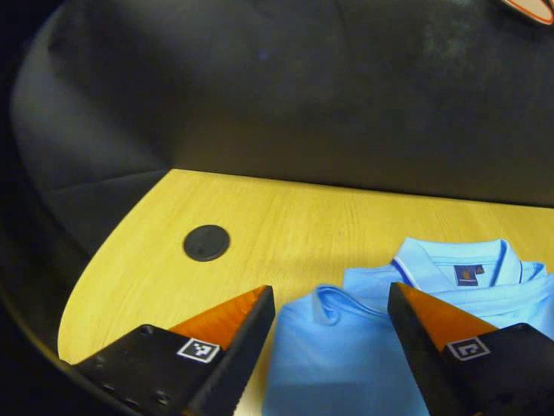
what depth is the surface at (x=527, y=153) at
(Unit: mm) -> 176 millimetres
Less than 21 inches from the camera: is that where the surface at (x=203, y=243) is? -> yep
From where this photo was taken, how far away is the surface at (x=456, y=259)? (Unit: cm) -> 17.6 centimetres
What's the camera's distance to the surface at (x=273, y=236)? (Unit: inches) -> 9.1 inches
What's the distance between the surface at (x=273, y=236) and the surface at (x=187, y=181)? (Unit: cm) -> 15.4 centimetres
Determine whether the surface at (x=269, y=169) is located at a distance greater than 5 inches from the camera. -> yep
